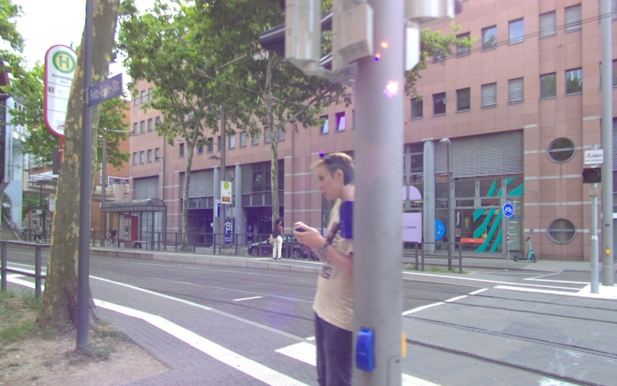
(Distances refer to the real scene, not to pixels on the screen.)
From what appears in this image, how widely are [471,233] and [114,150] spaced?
27260 millimetres

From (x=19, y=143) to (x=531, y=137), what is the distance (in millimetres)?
39168

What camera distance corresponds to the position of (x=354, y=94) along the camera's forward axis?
2268mm

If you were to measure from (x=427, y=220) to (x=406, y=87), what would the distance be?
26.3 m

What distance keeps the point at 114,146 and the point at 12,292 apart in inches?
1084

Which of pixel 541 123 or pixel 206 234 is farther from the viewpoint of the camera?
pixel 206 234

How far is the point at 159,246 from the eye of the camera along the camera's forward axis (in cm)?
2394

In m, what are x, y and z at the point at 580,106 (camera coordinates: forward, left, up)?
(23.39, -13.44, 4.16)

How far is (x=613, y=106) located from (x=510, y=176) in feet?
17.9

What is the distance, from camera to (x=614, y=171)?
74.0 feet

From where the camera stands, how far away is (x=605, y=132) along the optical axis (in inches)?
896

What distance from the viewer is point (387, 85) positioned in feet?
6.77

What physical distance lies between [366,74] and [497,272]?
779 inches

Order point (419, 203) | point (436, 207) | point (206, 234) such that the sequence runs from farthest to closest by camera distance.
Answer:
1. point (206, 234)
2. point (419, 203)
3. point (436, 207)

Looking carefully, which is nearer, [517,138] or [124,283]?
[124,283]

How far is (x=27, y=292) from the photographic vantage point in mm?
8115

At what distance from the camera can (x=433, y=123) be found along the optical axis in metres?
27.7

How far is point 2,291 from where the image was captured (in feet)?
25.1

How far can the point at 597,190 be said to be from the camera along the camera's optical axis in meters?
22.5

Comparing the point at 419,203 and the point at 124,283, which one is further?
the point at 419,203

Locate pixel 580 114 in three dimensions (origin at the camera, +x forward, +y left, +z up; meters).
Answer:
(23.41, -13.49, 3.77)

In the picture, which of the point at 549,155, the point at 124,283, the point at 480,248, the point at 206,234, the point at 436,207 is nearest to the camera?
the point at 124,283

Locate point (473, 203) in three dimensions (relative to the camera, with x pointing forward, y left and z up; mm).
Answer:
(29868, -10670, -679)
